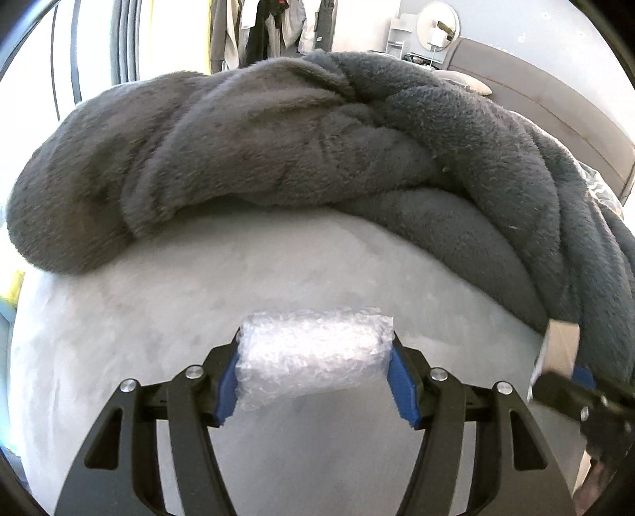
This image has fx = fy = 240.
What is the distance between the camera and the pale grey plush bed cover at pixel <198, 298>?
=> 15.6 cm
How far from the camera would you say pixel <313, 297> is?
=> 16.8 cm
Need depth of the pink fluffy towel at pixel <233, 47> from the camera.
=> not in this picture
